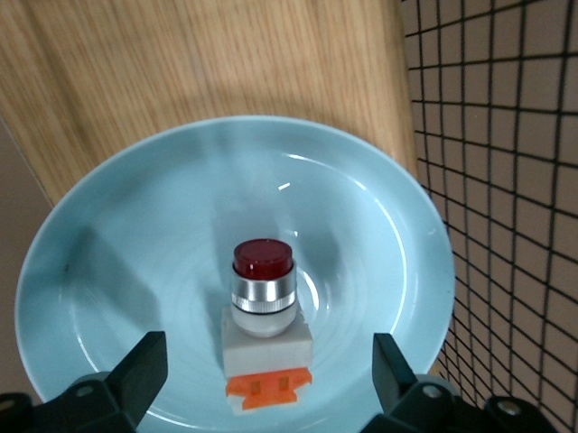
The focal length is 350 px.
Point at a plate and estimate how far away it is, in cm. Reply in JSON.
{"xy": [117, 262], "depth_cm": 14.6}
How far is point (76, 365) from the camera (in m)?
0.153
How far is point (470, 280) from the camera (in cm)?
15.4
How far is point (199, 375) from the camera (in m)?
0.176
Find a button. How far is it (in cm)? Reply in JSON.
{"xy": [265, 327], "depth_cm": 14.1}
